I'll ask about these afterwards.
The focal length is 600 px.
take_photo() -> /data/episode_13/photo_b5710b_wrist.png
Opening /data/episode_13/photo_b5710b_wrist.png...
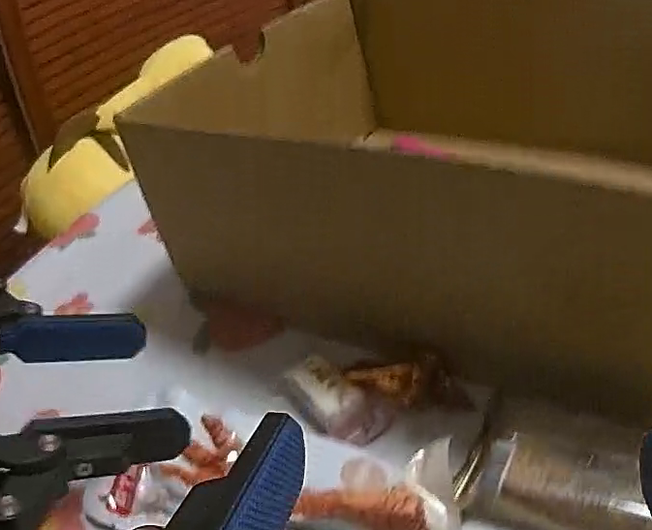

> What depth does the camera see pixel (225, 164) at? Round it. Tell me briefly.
It's 0.26 m away.
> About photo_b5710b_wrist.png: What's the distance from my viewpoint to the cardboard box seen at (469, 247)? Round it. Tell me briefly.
0.21 m, roughly.
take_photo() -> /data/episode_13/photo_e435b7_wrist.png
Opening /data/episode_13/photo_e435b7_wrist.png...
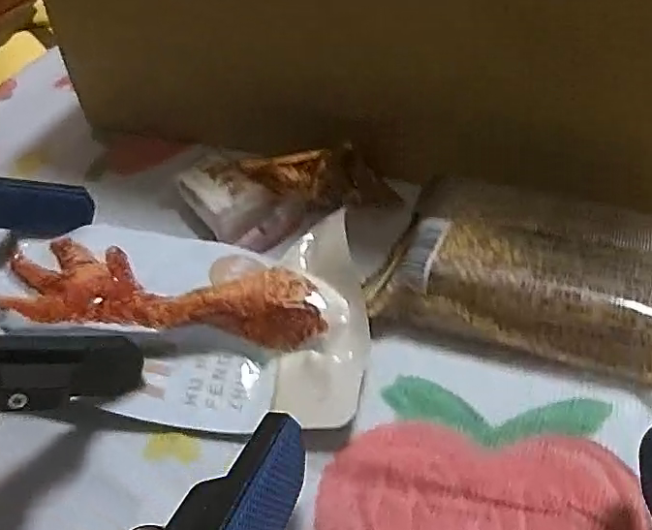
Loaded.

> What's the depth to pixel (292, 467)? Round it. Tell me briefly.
It's 0.12 m away.
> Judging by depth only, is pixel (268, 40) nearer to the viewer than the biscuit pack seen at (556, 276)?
No
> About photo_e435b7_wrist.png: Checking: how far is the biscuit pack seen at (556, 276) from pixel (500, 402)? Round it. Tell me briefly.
Around 0.04 m.
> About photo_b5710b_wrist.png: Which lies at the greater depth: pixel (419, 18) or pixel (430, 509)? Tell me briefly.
Pixel (419, 18), I'd say.
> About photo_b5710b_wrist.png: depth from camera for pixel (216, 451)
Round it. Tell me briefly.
Around 0.27 m.
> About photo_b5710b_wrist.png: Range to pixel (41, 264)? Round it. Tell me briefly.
Maybe 0.46 m.
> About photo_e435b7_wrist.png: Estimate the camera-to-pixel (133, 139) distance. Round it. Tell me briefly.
That's 0.29 m.
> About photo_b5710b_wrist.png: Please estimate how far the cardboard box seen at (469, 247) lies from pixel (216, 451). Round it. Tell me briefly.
It comes to 0.15 m.
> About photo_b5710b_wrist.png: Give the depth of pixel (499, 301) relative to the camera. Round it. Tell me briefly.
0.22 m.
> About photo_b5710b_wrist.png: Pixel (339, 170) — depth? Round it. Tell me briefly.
0.22 m from the camera.
